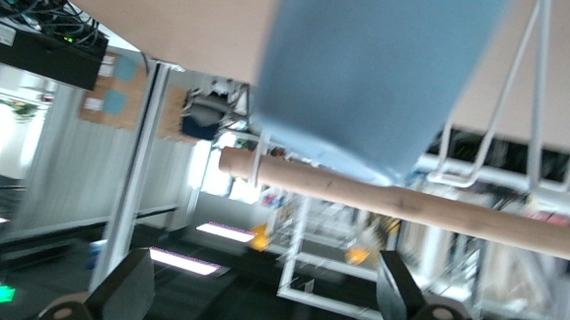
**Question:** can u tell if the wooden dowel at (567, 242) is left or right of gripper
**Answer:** right

